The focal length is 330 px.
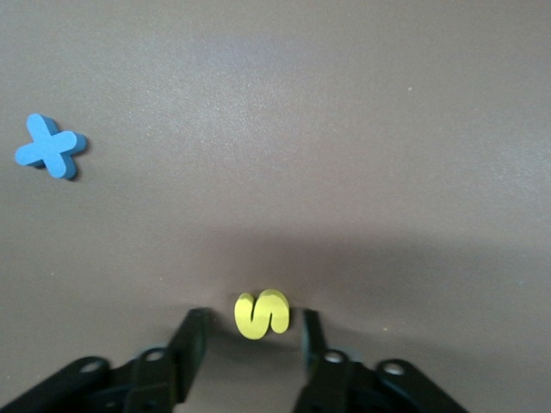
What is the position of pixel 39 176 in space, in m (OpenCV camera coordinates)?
(-0.114, -0.015, 0.158)

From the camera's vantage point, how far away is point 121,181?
0.513 ft

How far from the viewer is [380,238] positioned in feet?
0.504

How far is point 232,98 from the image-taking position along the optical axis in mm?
152

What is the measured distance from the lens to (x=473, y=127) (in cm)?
14.9

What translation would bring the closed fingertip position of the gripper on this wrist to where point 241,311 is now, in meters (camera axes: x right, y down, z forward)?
(-0.006, -0.012, -0.012)

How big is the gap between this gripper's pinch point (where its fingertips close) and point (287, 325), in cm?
1.7

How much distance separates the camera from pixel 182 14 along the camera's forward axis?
0.493 ft

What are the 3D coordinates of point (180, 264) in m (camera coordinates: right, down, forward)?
(-0.046, 0.027, 0.158)

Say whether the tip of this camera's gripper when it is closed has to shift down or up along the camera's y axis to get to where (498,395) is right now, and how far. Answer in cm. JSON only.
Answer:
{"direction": "down", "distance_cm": 2.9}

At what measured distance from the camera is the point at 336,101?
150mm

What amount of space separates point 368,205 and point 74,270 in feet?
0.471

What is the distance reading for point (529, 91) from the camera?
0.147m

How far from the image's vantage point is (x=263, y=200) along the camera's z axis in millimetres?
154

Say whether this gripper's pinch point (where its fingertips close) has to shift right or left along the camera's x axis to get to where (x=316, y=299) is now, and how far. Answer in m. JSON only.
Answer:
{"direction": "right", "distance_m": 0.029}

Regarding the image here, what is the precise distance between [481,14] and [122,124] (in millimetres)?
169

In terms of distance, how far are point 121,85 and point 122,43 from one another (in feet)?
0.063

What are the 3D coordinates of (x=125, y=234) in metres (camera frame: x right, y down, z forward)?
(-0.073, 0.013, 0.158)

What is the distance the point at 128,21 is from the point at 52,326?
0.151 metres

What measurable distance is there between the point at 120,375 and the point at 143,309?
4.9 cm

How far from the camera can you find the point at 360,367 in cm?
11.8

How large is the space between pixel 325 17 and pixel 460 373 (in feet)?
0.579
